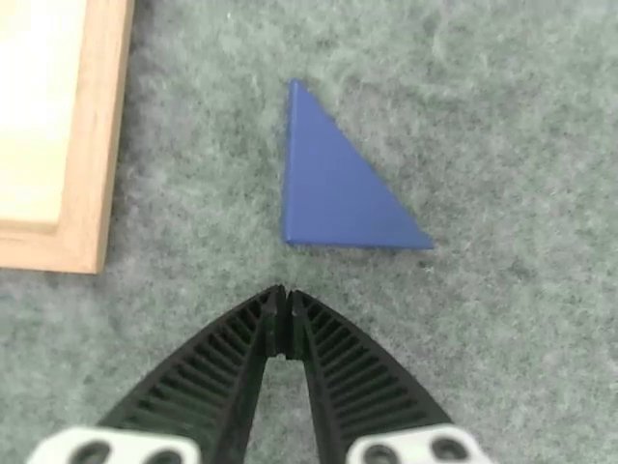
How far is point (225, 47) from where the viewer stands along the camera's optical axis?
132 mm

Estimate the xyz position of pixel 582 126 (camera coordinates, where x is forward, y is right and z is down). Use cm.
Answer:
(15.6, 9.9, -3.6)

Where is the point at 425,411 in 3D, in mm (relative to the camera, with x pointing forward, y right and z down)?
(83, 23, 35)

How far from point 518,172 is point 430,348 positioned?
0.220ft

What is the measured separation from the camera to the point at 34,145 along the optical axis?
0.397 feet

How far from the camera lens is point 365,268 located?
13.9 cm

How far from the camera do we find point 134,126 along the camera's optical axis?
12.6cm

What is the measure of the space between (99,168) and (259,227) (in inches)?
1.83

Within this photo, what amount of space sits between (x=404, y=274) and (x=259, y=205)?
0.05 m

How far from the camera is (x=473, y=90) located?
148 mm

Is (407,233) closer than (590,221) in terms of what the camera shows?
Yes

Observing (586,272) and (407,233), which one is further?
(586,272)

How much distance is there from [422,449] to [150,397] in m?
0.05

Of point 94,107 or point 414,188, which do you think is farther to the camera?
point 414,188

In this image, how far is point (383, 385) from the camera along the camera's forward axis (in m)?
0.09

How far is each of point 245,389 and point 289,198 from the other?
0.05m

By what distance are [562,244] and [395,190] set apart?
64mm

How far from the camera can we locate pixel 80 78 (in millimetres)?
118

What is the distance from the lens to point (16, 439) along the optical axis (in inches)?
4.72

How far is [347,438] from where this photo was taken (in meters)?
0.08

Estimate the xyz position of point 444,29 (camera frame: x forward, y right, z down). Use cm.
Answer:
(14.6, 4.7, -6.6)
